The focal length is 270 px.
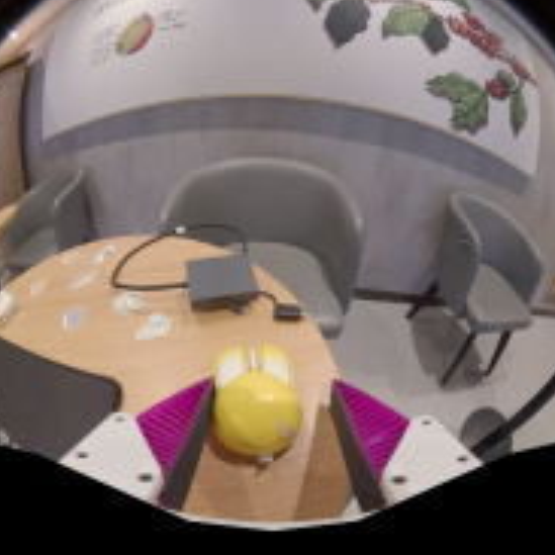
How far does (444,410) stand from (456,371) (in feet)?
0.888

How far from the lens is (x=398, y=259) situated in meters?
1.379

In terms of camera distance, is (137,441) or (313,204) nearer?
(137,441)

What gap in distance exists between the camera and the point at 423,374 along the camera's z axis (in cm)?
108.6

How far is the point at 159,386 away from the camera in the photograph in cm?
19.1

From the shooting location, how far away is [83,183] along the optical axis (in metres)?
1.097

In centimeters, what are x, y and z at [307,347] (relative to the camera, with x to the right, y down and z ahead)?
(2.8, 6.4, 23.9)

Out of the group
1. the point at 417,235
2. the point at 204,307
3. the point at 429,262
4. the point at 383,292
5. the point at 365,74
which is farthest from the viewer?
the point at 383,292

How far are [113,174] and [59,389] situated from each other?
143.6 centimetres

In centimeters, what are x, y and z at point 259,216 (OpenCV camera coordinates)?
(-7.0, -23.6, 101.3)

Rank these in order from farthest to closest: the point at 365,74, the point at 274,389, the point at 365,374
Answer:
the point at 365,374 > the point at 365,74 > the point at 274,389

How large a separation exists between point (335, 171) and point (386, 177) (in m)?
0.248

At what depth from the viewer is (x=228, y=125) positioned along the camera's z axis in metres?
1.031

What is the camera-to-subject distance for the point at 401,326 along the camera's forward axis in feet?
4.430

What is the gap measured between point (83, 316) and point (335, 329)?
26.30 inches

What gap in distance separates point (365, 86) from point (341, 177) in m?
0.457

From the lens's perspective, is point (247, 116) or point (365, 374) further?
point (365, 374)

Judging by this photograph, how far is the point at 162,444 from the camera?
3.32 inches

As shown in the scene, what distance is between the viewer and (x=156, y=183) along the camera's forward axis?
4.031 feet

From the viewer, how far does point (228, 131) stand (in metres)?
1.048

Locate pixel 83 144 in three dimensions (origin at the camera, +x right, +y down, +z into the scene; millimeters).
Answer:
(-1117, -797, 1064)

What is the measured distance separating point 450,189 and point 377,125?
500 mm
